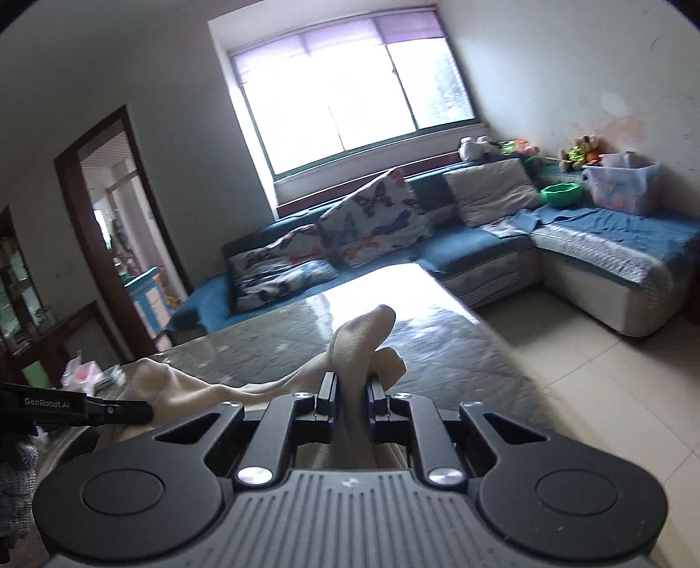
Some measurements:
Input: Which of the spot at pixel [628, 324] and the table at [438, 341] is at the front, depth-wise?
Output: The table at [438, 341]
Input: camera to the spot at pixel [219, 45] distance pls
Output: ~6.0 ft
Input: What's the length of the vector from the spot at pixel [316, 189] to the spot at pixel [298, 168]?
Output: ~1.0 ft
